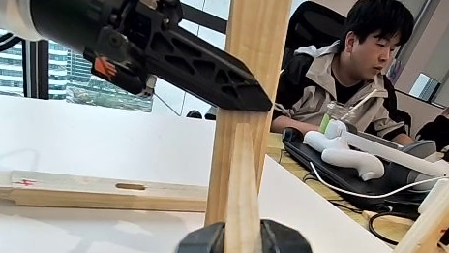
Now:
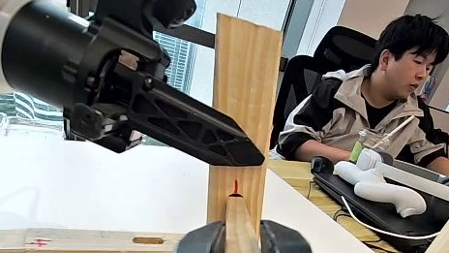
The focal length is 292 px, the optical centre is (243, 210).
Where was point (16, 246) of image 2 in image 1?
[3, 185]
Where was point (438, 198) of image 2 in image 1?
[395, 163]
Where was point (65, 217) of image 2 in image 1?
[45, 167]
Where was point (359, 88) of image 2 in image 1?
[329, 66]
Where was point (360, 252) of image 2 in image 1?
[325, 207]
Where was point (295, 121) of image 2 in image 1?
hidden
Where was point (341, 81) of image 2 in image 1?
[312, 58]
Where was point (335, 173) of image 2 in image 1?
[304, 142]
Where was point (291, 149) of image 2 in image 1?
hidden
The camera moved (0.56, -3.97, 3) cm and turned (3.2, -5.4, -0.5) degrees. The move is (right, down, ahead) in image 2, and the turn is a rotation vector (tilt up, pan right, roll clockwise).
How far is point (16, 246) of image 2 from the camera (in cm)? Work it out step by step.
In image 1: (3, 185)
Lens distortion: small
Without the rotation = (3, 185) rotated by (-3.2, 5.4, 0.5) degrees = (47, 201)
Shift in y = 201 − 246 = -45 px
Pixels from centre = 201 − 210 = -9 px
Depth = (focal length × move down − pixels from centre × move ahead) / shift = (292 × (-3.97) − (-9) × 3) / (-45) = (-1159.24 − (-27)) / (-45) = -1132.24 / (-45) = 25.2 cm
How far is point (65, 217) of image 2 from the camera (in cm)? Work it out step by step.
In image 1: (45, 167)
Lens distortion: small
Without the rotation = (45, 167) rotated by (-3.2, 5.4, 0.5) degrees = (84, 184)
Shift in y = 184 − 217 = -33 px
Pixels from centre = 184 − 210 = -26 px
Depth = (focal length × move down − pixels from centre × move ahead) / shift = (292 × (-3.97) − (-26) × 3) / (-33) = (-1159.24 − (-78)) / (-33) = -1081.24 / (-33) = 32.8 cm
